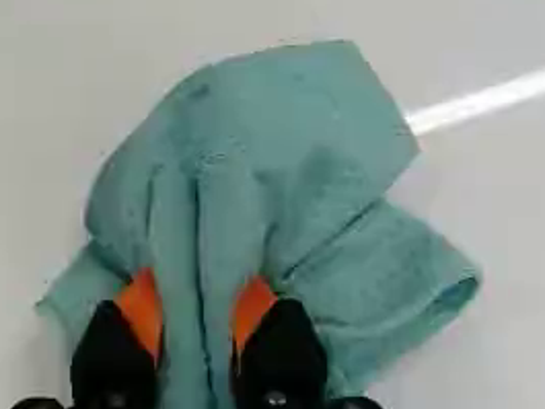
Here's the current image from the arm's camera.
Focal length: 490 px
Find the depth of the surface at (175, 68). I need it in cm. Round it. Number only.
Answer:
25
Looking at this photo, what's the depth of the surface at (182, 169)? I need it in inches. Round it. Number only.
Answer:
6
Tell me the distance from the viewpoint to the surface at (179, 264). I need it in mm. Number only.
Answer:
139
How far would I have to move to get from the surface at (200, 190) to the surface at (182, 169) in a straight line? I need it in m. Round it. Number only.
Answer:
0.01
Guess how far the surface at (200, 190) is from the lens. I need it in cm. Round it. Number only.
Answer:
15
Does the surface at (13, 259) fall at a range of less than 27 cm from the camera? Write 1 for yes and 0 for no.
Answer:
1
